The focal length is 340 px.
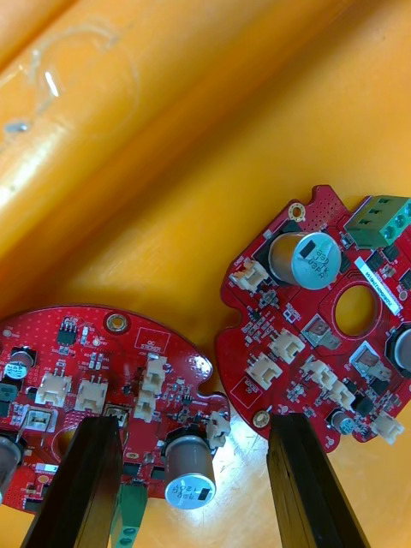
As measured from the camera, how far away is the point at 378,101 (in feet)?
0.37

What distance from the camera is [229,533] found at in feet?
0.46

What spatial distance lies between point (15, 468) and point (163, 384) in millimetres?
56

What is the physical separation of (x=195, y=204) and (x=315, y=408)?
0.08 m

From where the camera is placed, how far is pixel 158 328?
0.11m

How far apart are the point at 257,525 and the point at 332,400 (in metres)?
0.07

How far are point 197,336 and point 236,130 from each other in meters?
0.07

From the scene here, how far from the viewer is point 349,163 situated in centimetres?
11.5

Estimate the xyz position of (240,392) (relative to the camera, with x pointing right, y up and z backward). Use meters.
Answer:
(0.014, -0.041, -0.109)

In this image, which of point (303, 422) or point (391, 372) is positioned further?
point (391, 372)

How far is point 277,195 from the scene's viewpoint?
0.371 feet

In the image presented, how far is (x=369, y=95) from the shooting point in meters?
0.11

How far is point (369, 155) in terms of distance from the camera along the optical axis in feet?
0.38

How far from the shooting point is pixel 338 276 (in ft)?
0.38

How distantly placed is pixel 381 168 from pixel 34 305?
126 mm

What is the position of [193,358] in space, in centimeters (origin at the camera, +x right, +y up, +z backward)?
(-0.1, -3.1, -11.2)

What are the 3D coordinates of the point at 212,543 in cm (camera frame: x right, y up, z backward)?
(0.7, -11.7, -14.0)

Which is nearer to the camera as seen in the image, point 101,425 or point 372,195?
point 101,425

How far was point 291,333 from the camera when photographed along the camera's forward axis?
0.365ft

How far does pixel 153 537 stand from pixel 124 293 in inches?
4.10
